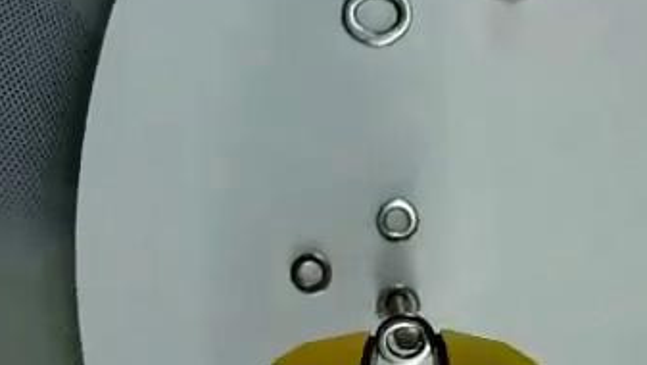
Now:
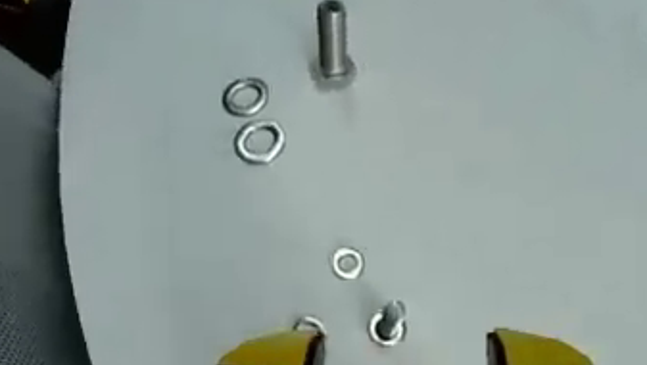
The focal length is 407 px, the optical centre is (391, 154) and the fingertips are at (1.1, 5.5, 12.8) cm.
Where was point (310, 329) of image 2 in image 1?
[318, 271]
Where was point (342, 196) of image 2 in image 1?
[438, 136]
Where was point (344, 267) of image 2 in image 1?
[391, 224]
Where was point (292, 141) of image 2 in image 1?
[417, 33]
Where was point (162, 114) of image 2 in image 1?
out of view
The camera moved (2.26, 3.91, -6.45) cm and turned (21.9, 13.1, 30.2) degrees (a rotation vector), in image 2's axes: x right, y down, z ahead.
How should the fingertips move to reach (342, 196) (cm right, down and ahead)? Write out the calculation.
Match in image 1: (438, 136)
Lens distortion: small
With the camera's turn undone = (438, 136) rotated by (-21.9, -13.1, -30.2) degrees = (374, 292)
Shift in y = 292 − 196 = 96 px
Pixels from centre = 292 − 154 = 138 px
Depth = (focal length × move down − pixels from centre × move ahead) / shift = (407 × 3.91 − 138 × (-6.45)) / 96 = (1591.37 − (-890.1)) / 96 = 2481.47 / 96 = 25.8 cm
Right of the camera = (x − centre x) × depth / focal length = (342 − 391) × 25.8 / 407 = -3.1 cm
Down from the camera = (y − centre y) × depth / focal length = (196 − 154) × 25.8 / 407 = 2.7 cm
From the fingertips = (right, down, depth) − fingertips = (-3.1, 2.7, 25.8) − (1.1, 5.5, 12.8) = (-4.2, -2.8, 13.0) cm
If I closed now, would that point be between the fingertips? no
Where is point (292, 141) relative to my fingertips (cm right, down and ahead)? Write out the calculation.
Match in image 1: (417, 33)
Lens distortion: small
With the camera's turn undone = (417, 33) rotated by (-21.9, -13.1, -30.2) degrees = (304, 212)
Shift in y = 212 − 141 = 71 px
Pixels from centre = 212 − 154 = 58 px
Depth = (focal length × move down − pixels from centre × move ahead) / shift = (407 × 3.91 − 58 × (-6.45)) / 71 = (1591.37 − (-374.1)) / 71 = 1965.47 / 71 = 27.7 cm
Right of the camera = (x − centre x) × depth / focal length = (292 − 391) × 27.7 / 407 = -6.7 cm
Down from the camera = (y − centre y) × depth / focal length = (141 − 154) × 27.7 / 407 = -0.9 cm
From the fingertips = (right, down, depth) − fingertips = (-6.7, -0.9, 27.7) − (1.1, 5.5, 12.8) = (-7.8, -6.4, 14.9) cm
If I closed now, would that point be between the fingertips? no
